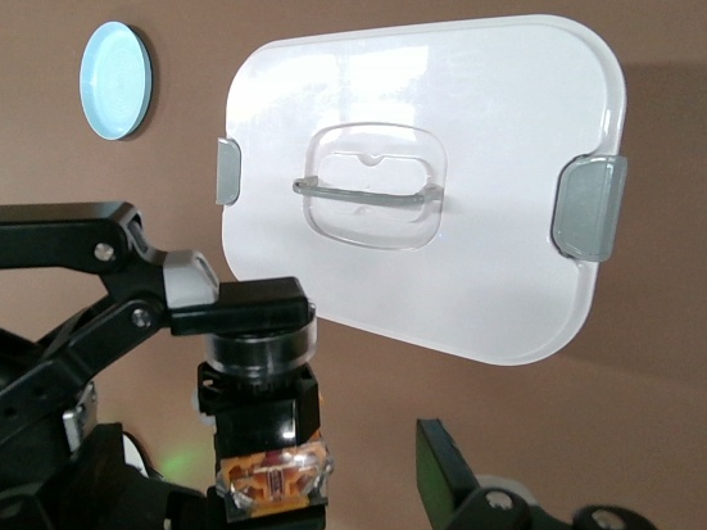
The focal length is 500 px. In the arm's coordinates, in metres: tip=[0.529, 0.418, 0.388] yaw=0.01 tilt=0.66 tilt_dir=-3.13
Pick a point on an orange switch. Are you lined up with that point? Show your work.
Orange switch: at (275, 478)
Spot straight below the gripper: (489, 300)
Error right in the picture ≈ 0.026 m (as if seen from straight overhead; perspective puts the point's pixel left of the landing spot)
Error up in the picture ≈ 0.006 m (as if seen from straight overhead; perspective puts the point's pixel below the landing spot)
Picture right, in the arm's axes = (cos(yaw), sin(yaw)) = (cos(0.01), sin(0.01)) = (1.000, 0.010)
Picture up, in the arm's axes = (-sin(yaw), cos(yaw)) = (-0.010, 1.000)
Move = error right × picture right + error up × picture up = 0.026 × (1.000, 0.010) + 0.006 × (-0.010, 1.000) = (0.026, 0.006) m
New position = tip + move = (0.529, 0.418) + (0.026, 0.006) = (0.555, 0.424) m
Distance to move = √(0.026² + 0.006²) = 0.027 m
Lined up (within 0.02 m)? 0.027 ≥ 0.02, so no
